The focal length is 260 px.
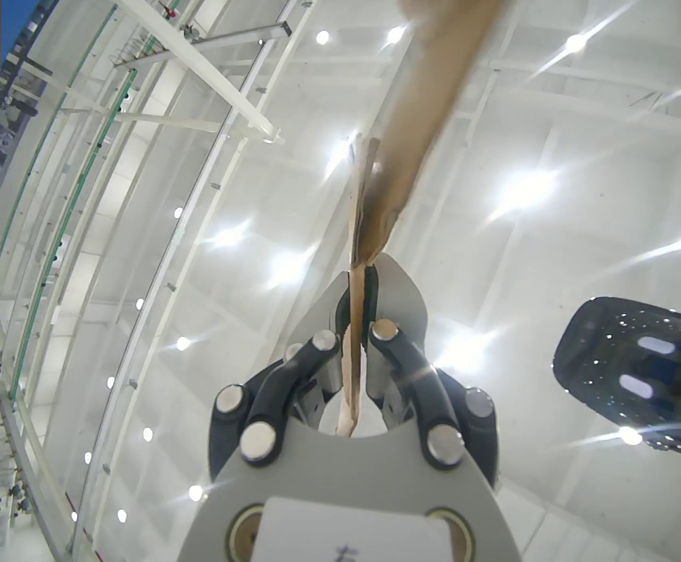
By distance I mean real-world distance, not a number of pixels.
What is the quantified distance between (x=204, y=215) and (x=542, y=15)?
5713 mm

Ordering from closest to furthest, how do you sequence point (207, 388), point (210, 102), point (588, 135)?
point (588, 135) < point (207, 388) < point (210, 102)

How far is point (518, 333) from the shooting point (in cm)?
296.2

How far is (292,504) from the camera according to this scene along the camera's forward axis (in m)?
0.05

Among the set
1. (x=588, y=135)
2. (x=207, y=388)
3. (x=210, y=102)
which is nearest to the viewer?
(x=588, y=135)

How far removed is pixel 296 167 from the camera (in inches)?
170.04

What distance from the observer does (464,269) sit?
3.37 metres

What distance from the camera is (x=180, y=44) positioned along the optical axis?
278.6cm

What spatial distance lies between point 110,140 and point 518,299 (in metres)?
6.71

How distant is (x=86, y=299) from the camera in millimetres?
4213

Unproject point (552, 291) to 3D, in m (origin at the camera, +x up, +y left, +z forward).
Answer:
(-0.243, -2.339, 2.833)

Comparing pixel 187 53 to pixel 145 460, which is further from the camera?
pixel 145 460

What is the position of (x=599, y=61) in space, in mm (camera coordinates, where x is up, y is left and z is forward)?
(2440, -2953, 2665)

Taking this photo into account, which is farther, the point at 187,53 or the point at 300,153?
the point at 300,153

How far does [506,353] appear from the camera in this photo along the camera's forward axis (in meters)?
3.00

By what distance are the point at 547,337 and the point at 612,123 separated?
8.192ft

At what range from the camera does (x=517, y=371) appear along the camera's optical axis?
2.92 metres

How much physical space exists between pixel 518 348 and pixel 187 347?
15.756 feet

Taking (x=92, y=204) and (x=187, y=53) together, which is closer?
(x=187, y=53)

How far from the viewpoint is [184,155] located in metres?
4.71

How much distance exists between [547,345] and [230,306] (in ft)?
14.26

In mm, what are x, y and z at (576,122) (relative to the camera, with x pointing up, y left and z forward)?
(1734, -2694, 2820)

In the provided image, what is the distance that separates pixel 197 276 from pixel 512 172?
16.189ft
